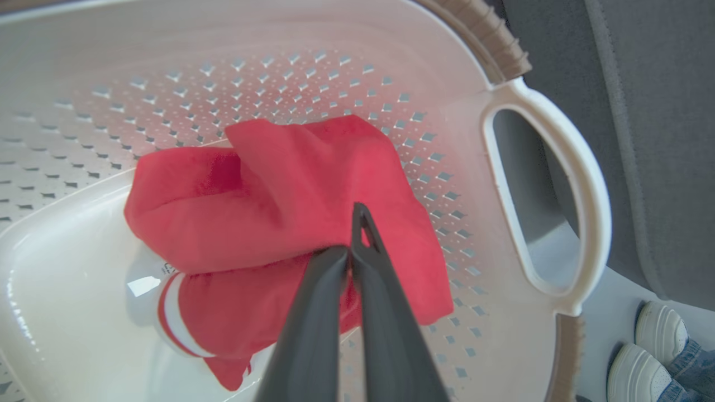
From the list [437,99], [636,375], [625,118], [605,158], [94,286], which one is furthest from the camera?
[636,375]

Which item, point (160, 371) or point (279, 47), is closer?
point (279, 47)

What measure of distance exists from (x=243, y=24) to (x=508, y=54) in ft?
0.330

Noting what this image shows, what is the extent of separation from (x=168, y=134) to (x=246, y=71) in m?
0.066

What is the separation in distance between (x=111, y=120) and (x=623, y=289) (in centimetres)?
65.9

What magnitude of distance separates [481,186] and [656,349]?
0.619 metres

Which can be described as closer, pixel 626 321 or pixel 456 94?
pixel 456 94

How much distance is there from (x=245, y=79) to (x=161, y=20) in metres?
0.052

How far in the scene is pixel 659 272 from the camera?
0.226m

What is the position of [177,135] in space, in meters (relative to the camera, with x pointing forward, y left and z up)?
(0.157, 0.105, 0.033)

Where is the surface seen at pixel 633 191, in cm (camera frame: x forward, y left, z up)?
(22.4, -23.7, 0.1)

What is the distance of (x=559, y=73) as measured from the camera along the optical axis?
0.253 metres

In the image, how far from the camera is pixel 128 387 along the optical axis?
177 mm

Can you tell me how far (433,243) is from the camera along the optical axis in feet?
0.457

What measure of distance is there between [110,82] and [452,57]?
135mm

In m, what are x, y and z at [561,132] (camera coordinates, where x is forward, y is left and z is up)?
(0.104, -0.080, 0.023)

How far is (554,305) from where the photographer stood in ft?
0.431

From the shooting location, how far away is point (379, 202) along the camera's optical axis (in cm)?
13.4

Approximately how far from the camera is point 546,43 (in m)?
0.256

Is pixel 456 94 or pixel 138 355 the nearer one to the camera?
pixel 456 94

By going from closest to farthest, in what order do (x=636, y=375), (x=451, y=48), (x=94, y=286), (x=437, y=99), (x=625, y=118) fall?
(x=451, y=48), (x=437, y=99), (x=94, y=286), (x=625, y=118), (x=636, y=375)

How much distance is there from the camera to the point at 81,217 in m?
0.167

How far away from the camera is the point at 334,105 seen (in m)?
0.172
